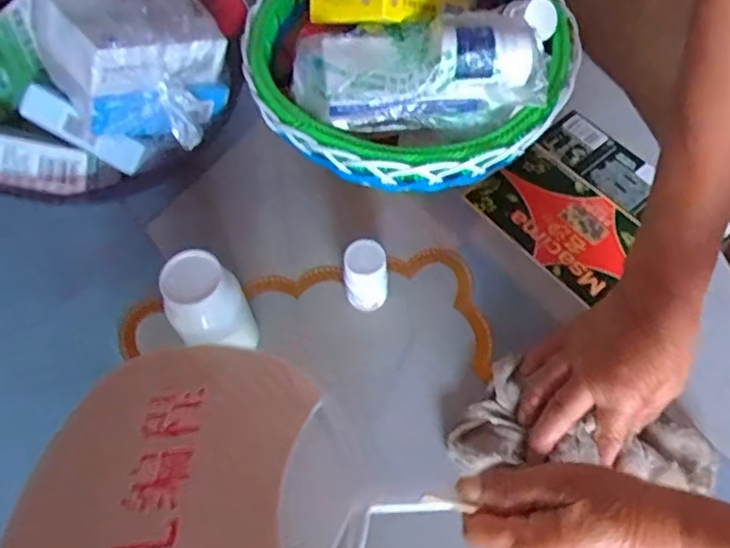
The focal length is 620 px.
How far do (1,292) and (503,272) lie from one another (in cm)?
46.2

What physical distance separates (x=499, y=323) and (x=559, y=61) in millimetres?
211

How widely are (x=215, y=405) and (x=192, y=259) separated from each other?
0.095 metres

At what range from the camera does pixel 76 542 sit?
0.341m

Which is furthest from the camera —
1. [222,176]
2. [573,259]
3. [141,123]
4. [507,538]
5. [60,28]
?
[222,176]

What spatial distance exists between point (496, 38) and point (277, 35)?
0.199m

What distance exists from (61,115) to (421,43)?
0.887 feet

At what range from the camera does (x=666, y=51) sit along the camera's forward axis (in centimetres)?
159.9

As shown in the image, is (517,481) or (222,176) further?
(222,176)

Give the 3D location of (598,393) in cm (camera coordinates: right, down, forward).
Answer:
(15.1, 7.7, 40.2)

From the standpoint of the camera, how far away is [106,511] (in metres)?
0.352

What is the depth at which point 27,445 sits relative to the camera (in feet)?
2.021

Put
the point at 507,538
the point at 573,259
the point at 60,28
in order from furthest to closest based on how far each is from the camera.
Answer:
the point at 573,259 > the point at 60,28 > the point at 507,538

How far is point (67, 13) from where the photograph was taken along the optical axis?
402 millimetres

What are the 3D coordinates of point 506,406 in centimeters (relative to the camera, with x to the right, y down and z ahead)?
(10.1, 9.4, 44.4)

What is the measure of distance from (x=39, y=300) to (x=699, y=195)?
56.0 cm

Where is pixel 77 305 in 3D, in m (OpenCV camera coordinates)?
(-0.278, 0.031, 0.604)

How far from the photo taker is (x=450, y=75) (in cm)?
41.7

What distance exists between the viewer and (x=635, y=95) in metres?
1.604

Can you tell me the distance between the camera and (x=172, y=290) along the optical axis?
394mm

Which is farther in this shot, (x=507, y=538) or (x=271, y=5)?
(x=271, y=5)

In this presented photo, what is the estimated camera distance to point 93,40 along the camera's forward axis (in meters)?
0.393

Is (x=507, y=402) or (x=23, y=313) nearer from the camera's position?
(x=507, y=402)
